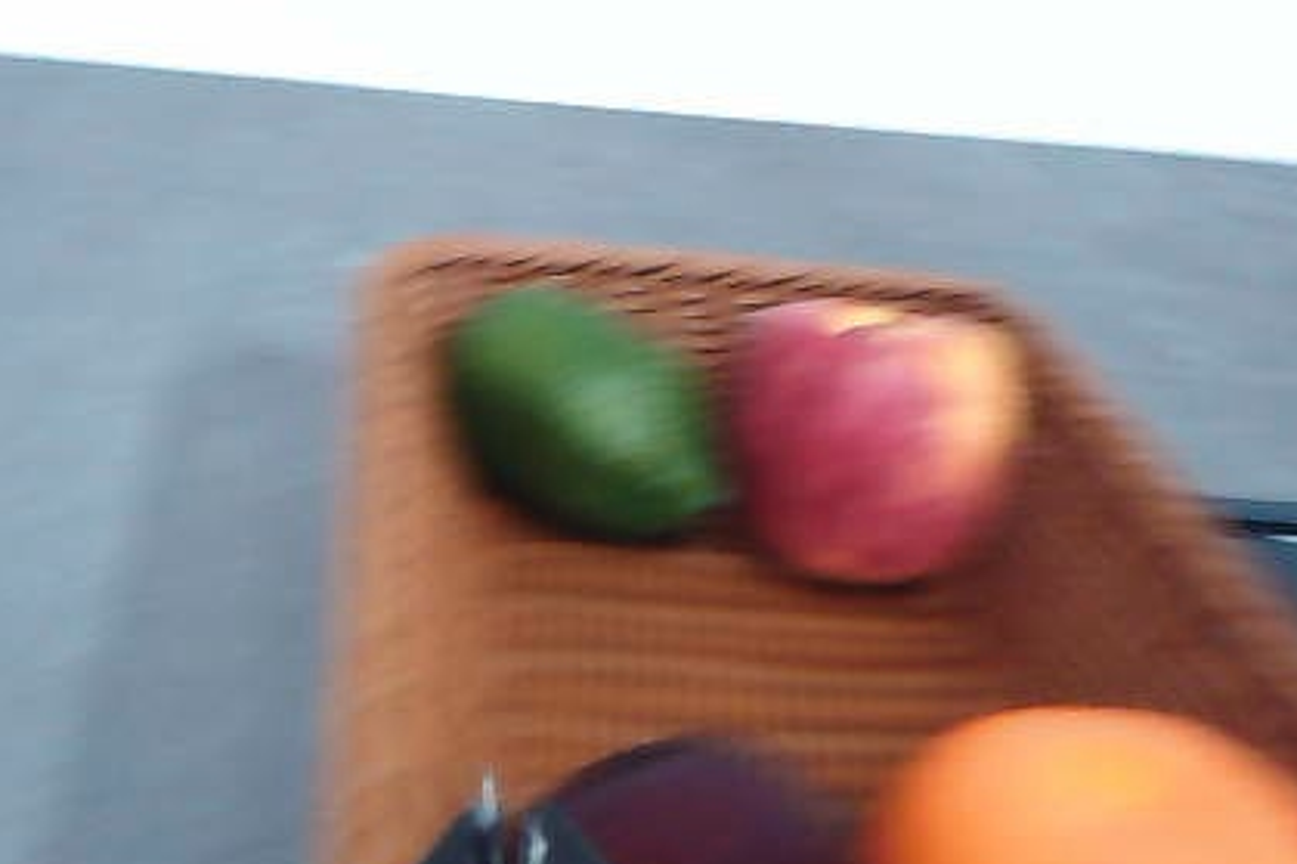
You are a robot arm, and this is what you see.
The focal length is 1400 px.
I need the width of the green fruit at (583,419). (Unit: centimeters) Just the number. 5.3
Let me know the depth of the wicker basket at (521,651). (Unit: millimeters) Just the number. 340
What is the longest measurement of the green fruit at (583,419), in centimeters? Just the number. 8.2
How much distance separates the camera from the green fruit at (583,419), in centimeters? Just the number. 35.3
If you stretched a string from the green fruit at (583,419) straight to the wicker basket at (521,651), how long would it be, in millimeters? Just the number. 61
